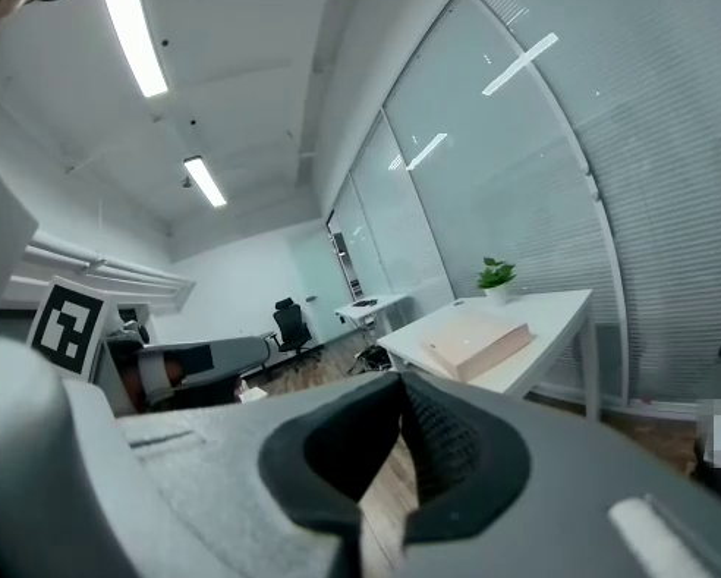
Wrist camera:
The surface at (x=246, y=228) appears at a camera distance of 14 feet.
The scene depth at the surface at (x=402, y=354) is 3 feet.
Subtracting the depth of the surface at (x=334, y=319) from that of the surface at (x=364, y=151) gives -8 feet.
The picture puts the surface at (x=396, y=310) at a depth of 9 feet.
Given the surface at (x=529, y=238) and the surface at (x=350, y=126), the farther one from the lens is the surface at (x=350, y=126).
